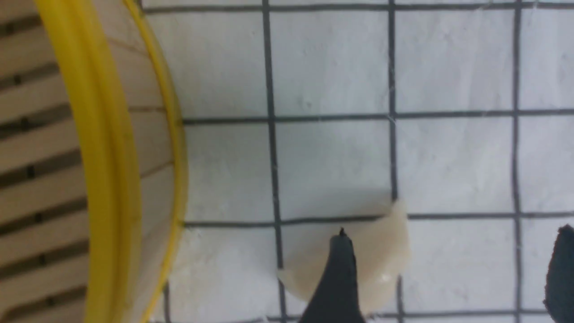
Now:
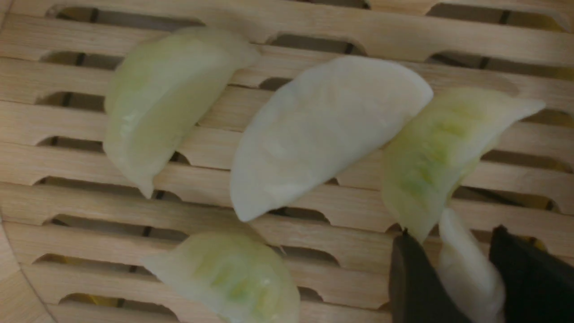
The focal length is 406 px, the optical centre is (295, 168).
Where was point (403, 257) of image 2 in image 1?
on the gripper
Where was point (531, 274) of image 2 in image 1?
on the gripper
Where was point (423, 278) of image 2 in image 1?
on the gripper
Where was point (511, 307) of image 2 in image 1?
on the gripper
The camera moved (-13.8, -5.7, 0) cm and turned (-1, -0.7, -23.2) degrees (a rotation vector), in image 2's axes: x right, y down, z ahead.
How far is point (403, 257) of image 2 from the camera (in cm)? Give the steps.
In image 1: it moves with the camera, so can't triangulate
Depth by eye ≈ 9.7 cm
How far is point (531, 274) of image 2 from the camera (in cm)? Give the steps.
In image 1: it moves with the camera, so can't triangulate
Depth by eye ≈ 8.9 cm
